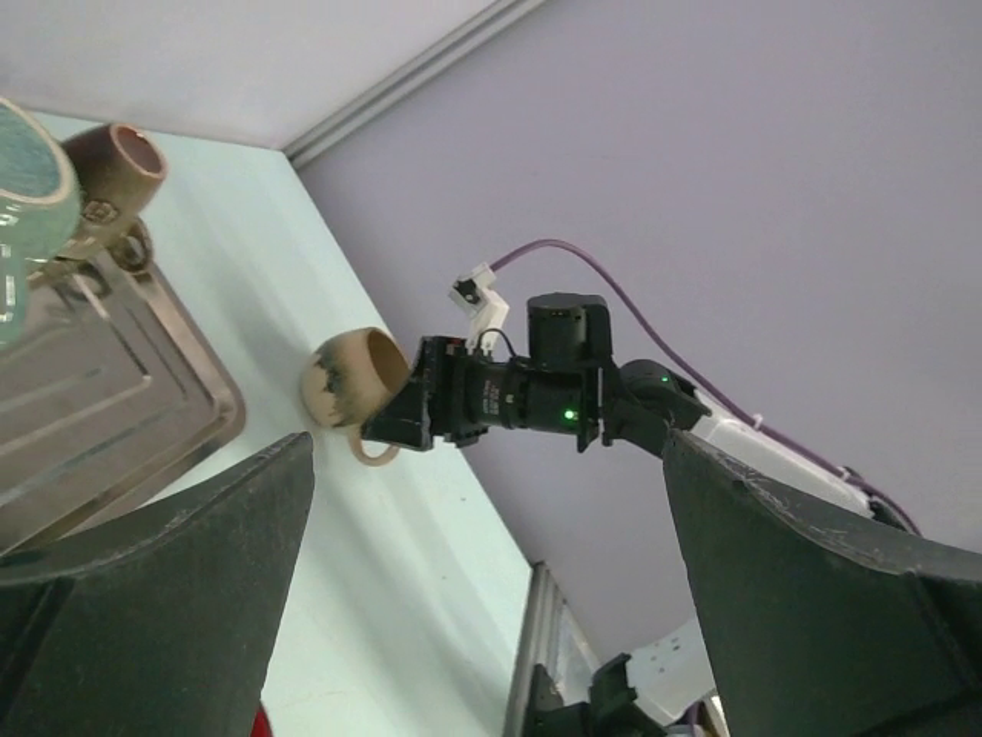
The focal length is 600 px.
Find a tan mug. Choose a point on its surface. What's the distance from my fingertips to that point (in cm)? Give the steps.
Where the fingertips would meet: at (488, 444), depth: about 14.9 cm
Tan mug: at (356, 372), depth: about 55.1 cm
Ahead = object depth - fingertip depth = 55.1 - 14.9 = 40.2 cm
Right of the fingertips: about -12.6 cm
Down from the fingertips: about -1.9 cm
Total distance = sqrt(ahead^2 + right^2 + down^2) = sqrt(40.2^2 + (-12.6)^2 + (-1.9)^2) = 42.2 cm
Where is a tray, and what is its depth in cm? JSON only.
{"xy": [117, 398], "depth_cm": 39.2}
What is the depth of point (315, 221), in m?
0.797
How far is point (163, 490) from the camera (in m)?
0.390
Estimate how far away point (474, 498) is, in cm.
84.9
